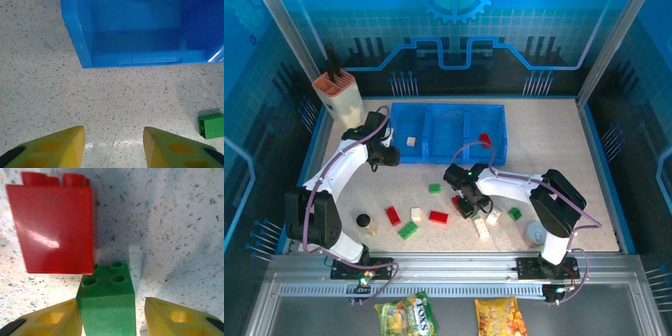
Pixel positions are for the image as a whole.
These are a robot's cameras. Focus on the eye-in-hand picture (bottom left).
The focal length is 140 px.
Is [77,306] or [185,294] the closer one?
[77,306]

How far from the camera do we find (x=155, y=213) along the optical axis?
0.280ft

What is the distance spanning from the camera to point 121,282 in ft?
0.251

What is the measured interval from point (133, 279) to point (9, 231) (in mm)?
91

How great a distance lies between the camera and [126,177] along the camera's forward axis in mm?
77

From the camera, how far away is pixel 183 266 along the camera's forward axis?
0.335 ft

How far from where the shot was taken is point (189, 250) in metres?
0.097

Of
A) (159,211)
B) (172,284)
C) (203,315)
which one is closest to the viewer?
(203,315)

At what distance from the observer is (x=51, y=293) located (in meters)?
0.109

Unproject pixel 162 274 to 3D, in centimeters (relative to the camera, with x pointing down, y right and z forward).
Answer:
(1.7, 3.9, 10.5)

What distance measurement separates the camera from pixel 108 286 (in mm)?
80

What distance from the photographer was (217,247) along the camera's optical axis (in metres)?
0.096

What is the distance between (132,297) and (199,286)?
0.234ft

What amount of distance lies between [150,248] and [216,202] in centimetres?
4.9

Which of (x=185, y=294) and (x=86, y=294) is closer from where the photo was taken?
(x=86, y=294)

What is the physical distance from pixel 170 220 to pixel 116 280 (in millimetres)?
51

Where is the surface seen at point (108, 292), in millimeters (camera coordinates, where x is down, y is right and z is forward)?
(22, -2, 76)
